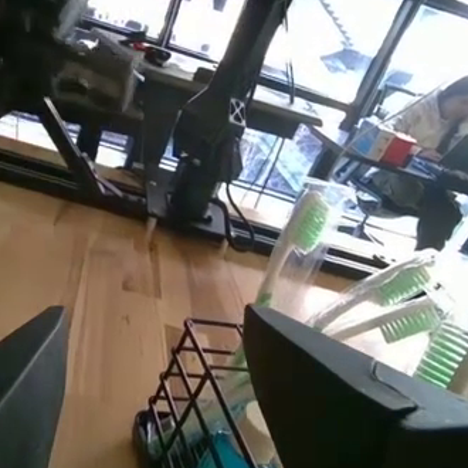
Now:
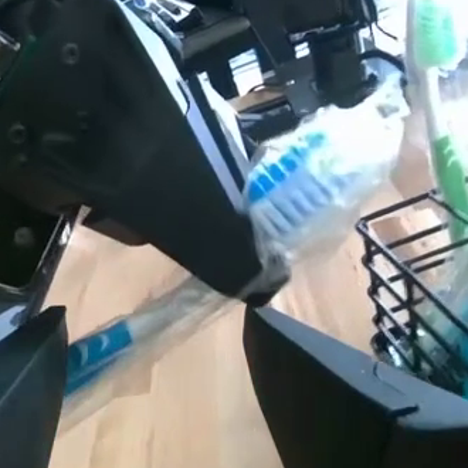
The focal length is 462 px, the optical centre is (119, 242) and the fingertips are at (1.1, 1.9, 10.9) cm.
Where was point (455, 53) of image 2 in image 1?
[311, 245]
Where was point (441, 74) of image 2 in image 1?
[295, 252]
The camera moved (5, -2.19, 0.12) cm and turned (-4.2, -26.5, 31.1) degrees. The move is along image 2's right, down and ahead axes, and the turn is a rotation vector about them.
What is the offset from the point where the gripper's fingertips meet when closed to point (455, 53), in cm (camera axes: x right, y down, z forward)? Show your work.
Match in image 1: (311, 245)
Lens distortion: small
With the camera's turn undone = (311, 245) rotated by (4.2, 26.5, -31.1) degrees = (589, -6)
Disparity in x = 589 - 455 = 134 px
Pixels from centre = 589 - 119 = 470 px
Depth = (focal length · move right - pixels from centre · move ahead) / disparity = (462 · 5 - 470 · 0.12) / 134 = (2310 - 56.4) / 134 = 2253.6 / 134 = 16.8 cm
Right of the camera ≈ 12.4 cm
Down from the camera ≈ -7.0 cm
From the fingertips = (right, down, depth) - fingertips = (12.4, -7.0, 16.8) - (1.1, 1.9, 10.9) = (11.3, -8.9, 5.9) cm
Would the fingertips close on that exact spot? no
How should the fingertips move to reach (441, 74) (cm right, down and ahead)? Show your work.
Match in image 1: (295, 252)
Lens distortion: small
With the camera's turn undone = (295, 252) rotated by (4.2, 26.5, -31.1) degrees = (568, 18)
Disparity in x = 568 - 441 = 127 px
Pixels from centre = 568 - 119 = 449 px
Depth = (focal length · move right - pixels from centre · move ahead) / disparity = (462 · 5 - 449 · 0.12) / 127 = (2310 - 53.88) / 127 = 2256.12 / 127 = 17.8 cm
Right of the camera ≈ 12.6 cm
Down from the camera ≈ -6.5 cm
From the fingertips = (right, down, depth) - fingertips = (12.6, -6.5, 17.8) - (1.1, 1.9, 10.9) = (11.5, -8.4, 6.9) cm
Would the fingertips close on that exact spot? no
